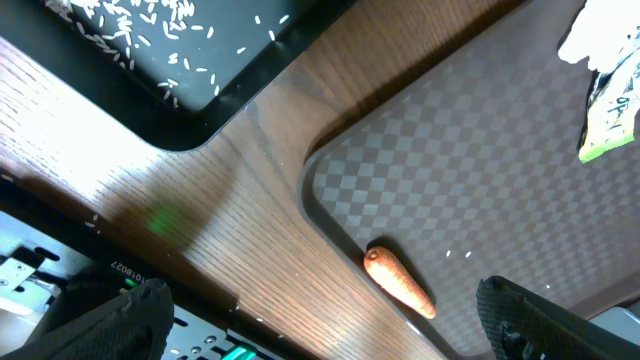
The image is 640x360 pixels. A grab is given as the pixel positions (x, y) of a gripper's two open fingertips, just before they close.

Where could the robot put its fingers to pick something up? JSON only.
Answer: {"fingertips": [[384, 292], [421, 269]]}

